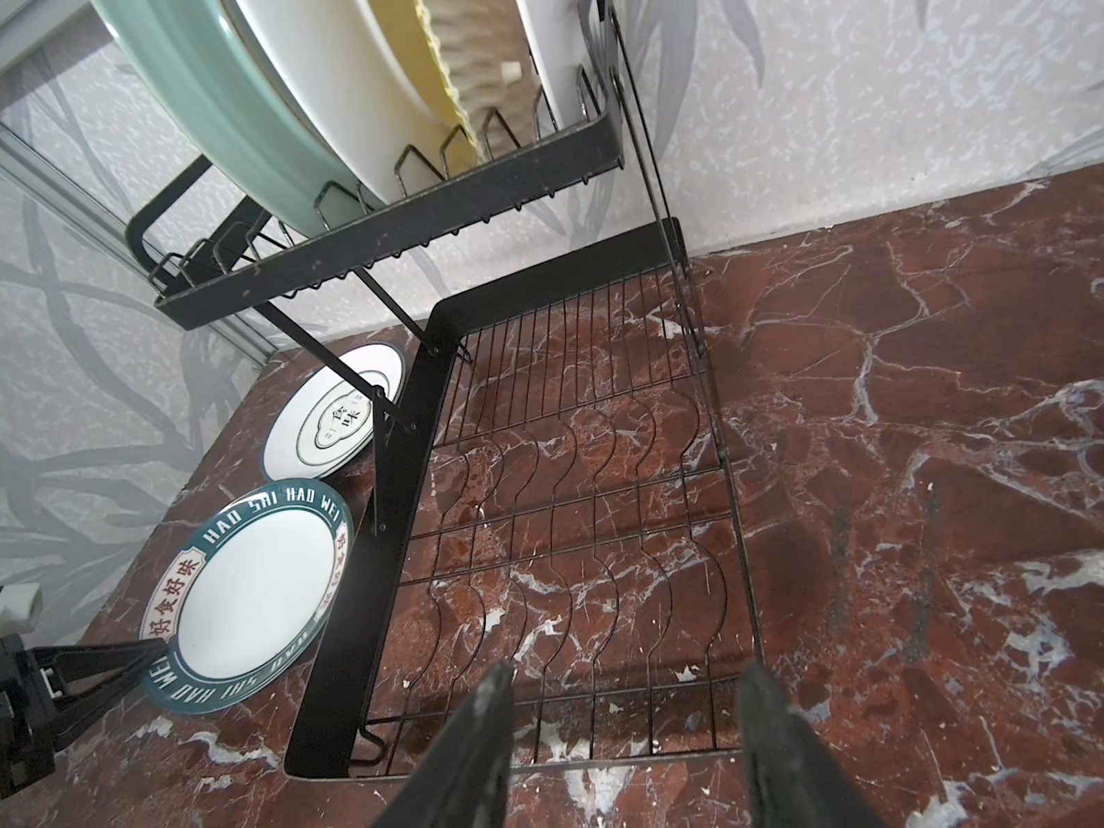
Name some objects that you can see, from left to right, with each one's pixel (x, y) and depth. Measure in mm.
- light green plate: [190, 54], 183 mm
- white plate: [253, 585], 467 mm
- white plate: [327, 421], 583 mm
- white plate: [328, 54], 188 mm
- white plate: [554, 34], 191 mm
- black metal dish rack: [613, 330], 498 mm

